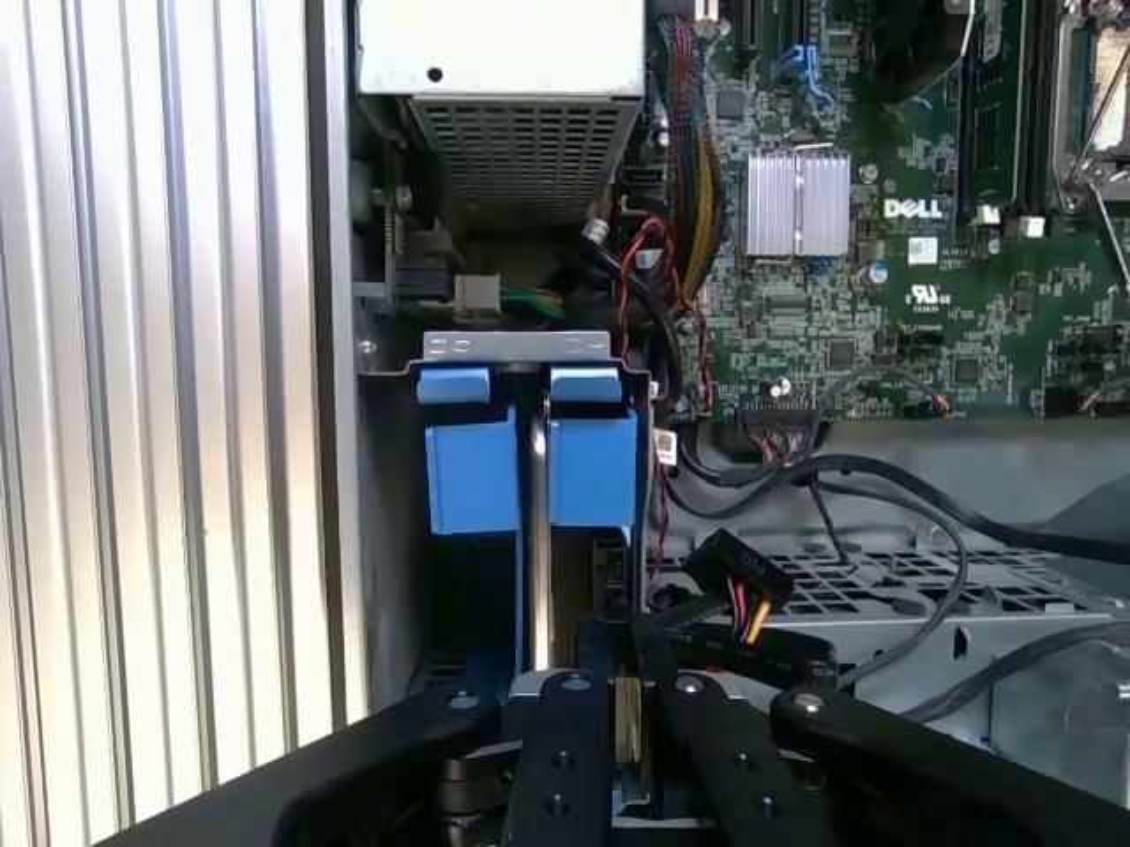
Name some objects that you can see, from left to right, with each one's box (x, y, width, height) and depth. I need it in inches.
1. silver heat sink: [358, 0, 286, 229]; 6.3 in
2. multicolored wire bundle: [500, 288, 65, 31]; 9.4 in
3. multicolored wire bundle: [622, 16, 104, 556]; 9.3 in
4. green motherboard: [676, 0, 454, 420]; 12.2 in
5. black cable: [678, 425, 99, 64]; 11.9 in
6. black power connector: [683, 529, 110, 80]; 6.6 in
7. multicolored wire bundle: [727, 577, 45, 69]; 6.6 in
8. silver heat sink: [742, 148, 109, 110]; 11.6 in
9. black cable: [812, 483, 157, 207]; 9.2 in
10. black cooling fan: [870, 0, 105, 102]; 9.6 in
11. black cable: [902, 621, 228, 102]; 9.0 in

